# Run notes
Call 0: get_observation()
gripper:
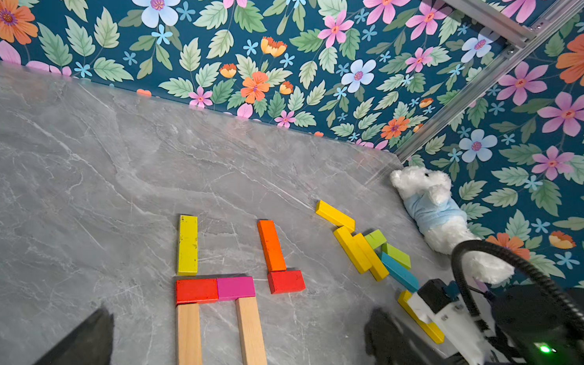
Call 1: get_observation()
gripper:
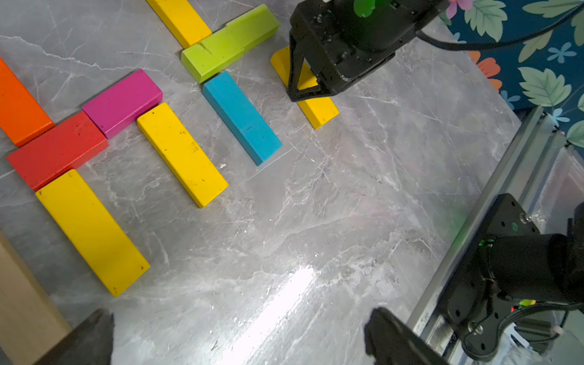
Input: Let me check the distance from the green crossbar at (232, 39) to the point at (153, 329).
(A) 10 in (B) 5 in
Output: A
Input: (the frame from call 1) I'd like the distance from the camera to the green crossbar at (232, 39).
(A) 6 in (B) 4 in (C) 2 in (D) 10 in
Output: D
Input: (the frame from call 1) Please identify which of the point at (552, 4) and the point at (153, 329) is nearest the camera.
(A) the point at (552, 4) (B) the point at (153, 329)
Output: B
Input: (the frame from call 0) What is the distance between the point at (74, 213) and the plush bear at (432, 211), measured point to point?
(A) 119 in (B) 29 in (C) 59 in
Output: B
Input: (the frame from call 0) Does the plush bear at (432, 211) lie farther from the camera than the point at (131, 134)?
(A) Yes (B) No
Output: A
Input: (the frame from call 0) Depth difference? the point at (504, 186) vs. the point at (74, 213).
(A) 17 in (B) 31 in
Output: A
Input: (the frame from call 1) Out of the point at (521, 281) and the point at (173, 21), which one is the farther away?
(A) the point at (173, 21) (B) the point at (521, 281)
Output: B
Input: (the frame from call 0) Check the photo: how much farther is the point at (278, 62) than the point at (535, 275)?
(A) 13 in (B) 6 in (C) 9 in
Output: A
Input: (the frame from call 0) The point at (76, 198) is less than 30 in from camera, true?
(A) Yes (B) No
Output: A
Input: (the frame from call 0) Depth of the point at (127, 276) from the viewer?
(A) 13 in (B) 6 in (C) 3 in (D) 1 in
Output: A
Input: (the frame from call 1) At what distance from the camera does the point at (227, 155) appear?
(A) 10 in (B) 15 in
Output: A
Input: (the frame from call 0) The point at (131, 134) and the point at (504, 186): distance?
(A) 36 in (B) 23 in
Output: A
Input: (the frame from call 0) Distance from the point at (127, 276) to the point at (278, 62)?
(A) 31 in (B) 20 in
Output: B
